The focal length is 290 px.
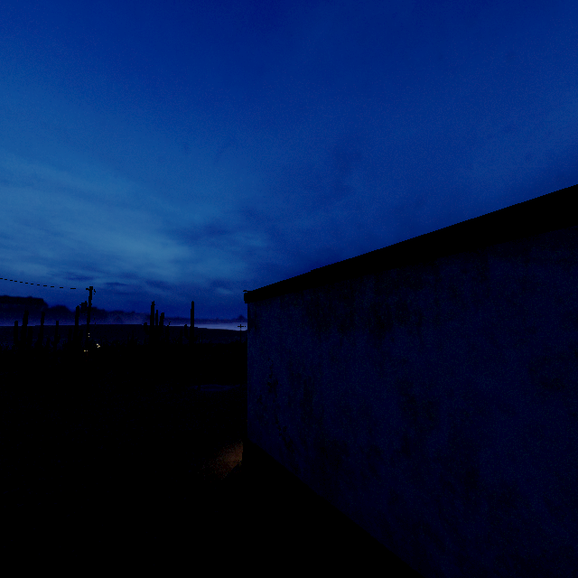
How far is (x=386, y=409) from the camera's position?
11.2 feet

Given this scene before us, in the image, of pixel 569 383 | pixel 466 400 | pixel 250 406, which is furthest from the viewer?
pixel 250 406

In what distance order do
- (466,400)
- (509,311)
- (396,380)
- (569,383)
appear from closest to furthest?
(569,383)
(509,311)
(466,400)
(396,380)

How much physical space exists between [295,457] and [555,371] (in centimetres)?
412

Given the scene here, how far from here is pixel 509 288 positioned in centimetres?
239

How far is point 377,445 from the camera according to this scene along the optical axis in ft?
11.4

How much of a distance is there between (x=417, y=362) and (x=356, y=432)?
140cm

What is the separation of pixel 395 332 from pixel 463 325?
79 cm

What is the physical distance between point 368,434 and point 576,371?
89.4 inches

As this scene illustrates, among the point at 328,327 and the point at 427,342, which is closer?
the point at 427,342

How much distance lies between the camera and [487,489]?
2.45m

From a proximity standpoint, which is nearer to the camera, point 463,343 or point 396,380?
point 463,343

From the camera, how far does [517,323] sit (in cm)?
233

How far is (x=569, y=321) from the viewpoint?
6.77 ft

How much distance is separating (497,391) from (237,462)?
20.6ft

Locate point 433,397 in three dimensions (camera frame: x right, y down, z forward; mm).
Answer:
(1455, 1092, 2900)

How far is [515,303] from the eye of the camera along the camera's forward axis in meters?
2.35

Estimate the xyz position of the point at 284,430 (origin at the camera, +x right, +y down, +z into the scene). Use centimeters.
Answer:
(-9, 263, 538)

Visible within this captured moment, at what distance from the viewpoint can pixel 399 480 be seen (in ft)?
10.5

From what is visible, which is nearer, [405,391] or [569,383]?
[569,383]

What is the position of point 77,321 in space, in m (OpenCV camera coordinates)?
(-34.53, 5.38, 47.12)

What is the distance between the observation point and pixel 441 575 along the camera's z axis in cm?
274

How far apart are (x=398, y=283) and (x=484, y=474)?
1.92 meters
